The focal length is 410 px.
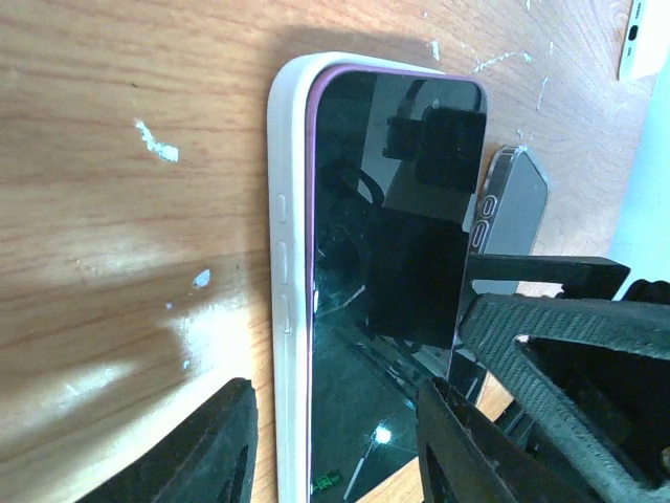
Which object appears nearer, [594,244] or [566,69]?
[566,69]

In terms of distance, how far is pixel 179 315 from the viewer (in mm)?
94

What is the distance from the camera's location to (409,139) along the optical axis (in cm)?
11.3

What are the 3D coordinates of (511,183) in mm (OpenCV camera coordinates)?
(87, -33, 197)

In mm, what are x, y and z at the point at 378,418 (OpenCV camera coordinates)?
(16, 58, 142)

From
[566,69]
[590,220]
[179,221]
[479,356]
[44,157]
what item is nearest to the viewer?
[44,157]

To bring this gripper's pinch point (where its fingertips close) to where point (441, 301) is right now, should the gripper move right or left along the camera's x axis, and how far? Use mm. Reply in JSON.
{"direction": "right", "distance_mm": 38}

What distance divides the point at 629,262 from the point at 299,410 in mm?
658

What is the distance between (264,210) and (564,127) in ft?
0.85

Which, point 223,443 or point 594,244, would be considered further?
point 594,244

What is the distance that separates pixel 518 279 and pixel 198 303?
135mm

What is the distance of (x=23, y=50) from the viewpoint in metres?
0.06

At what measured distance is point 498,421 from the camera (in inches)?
13.92

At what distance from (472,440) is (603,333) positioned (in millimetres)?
68

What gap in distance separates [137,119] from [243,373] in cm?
7.0

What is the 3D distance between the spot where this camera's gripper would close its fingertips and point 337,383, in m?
0.03

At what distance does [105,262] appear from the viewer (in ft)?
0.26

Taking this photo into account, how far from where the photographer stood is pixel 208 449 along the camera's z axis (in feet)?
0.21

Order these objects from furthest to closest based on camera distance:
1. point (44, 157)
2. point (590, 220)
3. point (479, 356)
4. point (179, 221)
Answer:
point (590, 220) > point (479, 356) > point (179, 221) > point (44, 157)

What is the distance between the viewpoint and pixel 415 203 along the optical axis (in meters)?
0.12

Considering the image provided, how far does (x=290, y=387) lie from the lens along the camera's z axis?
0.11m

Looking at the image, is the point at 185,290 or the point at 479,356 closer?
the point at 185,290

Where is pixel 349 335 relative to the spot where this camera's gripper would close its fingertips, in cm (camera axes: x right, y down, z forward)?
(0.4, -1.1, 2.4)

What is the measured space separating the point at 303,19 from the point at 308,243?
0.05m

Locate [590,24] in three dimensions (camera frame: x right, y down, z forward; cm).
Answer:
(17.1, -15.0, 26.7)

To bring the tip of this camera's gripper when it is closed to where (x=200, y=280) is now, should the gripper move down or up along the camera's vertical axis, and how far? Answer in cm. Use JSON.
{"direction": "up", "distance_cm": 2.8}

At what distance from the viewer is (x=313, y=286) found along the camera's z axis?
0.10 metres
